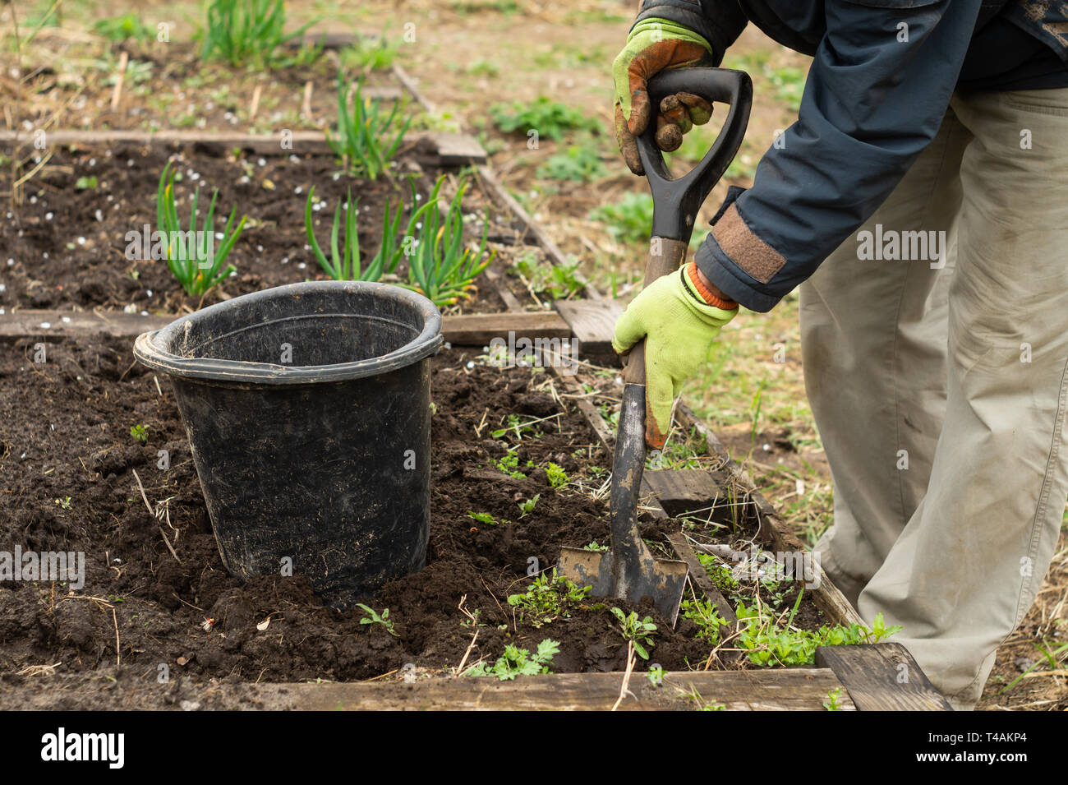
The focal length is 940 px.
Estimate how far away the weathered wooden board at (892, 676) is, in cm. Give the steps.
Endpoints: (816, 649), (952, 709)
Real span ~ 26.8 cm
Span in pixels = sqrt((952 - 816)**2 + (709 - 649)**2) = 149 px
Depth = focal length * real span / span in pixels = 940 * 26.8 / 149 = 169.1 cm
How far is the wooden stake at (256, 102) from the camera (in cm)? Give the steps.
Endpoints: (259, 84), (251, 119)
Real span ~ 20.2 cm
Span in pixels = sqrt((259 - 251)**2 + (119 - 84)**2) = 36 px
Depth = focal length * real span / span in pixels = 940 * 20.2 / 36 = 527.4 cm
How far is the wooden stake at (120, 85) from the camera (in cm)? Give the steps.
Endpoints: (125, 51), (113, 112)
Real span ~ 35.8 cm
Span in pixels = sqrt((125 - 113)**2 + (112 - 51)**2) = 62 px
Depth = focal length * real span / span in pixels = 940 * 35.8 / 62 = 542.8 cm
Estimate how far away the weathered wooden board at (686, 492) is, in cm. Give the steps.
Endpoints: (645, 483), (726, 490)
Real span ~ 21.7 cm
Span in pixels = sqrt((726 - 645)**2 + (490 - 483)**2) = 81 px
Depth = focal length * real span / span in pixels = 940 * 21.7 / 81 = 251.8 cm
